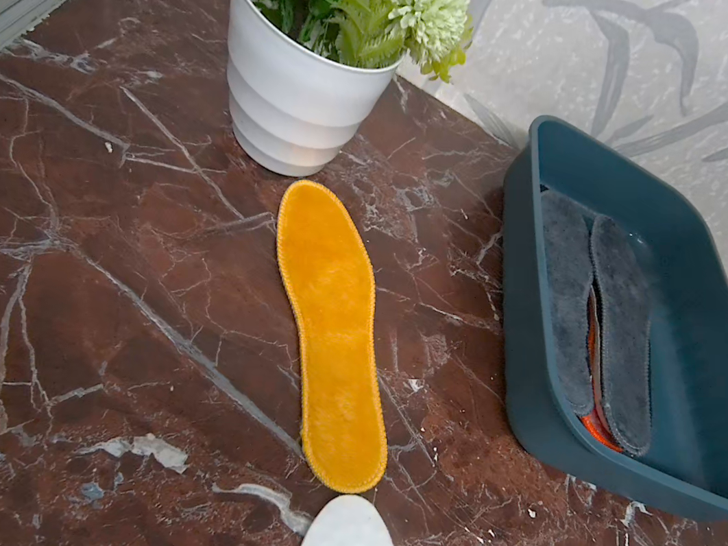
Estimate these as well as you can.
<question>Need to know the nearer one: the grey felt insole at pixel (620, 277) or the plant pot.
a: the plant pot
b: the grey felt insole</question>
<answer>a</answer>
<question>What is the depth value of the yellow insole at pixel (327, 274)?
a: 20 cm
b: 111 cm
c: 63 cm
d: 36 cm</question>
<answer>d</answer>
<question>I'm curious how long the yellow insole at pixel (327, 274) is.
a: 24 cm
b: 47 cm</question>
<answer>a</answer>
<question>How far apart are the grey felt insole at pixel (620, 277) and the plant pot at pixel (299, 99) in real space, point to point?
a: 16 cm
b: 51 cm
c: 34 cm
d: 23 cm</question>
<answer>c</answer>
